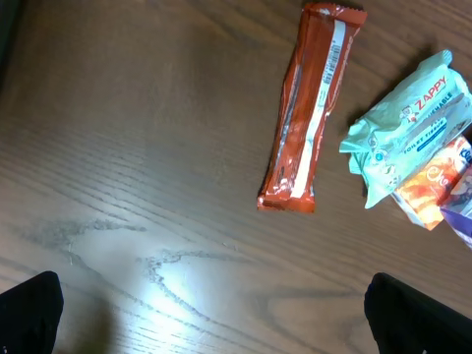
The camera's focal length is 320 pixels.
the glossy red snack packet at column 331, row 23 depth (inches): 10
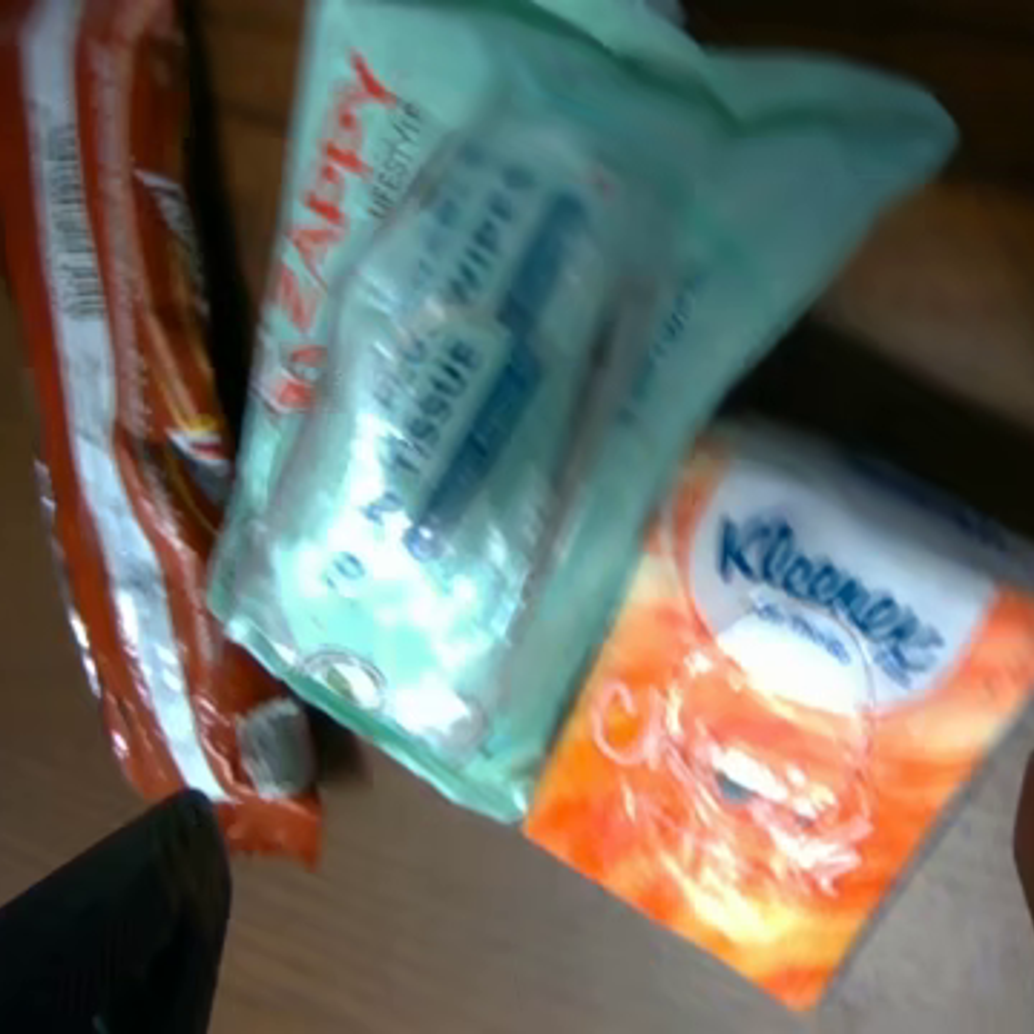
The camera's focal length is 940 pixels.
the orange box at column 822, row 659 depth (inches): 5
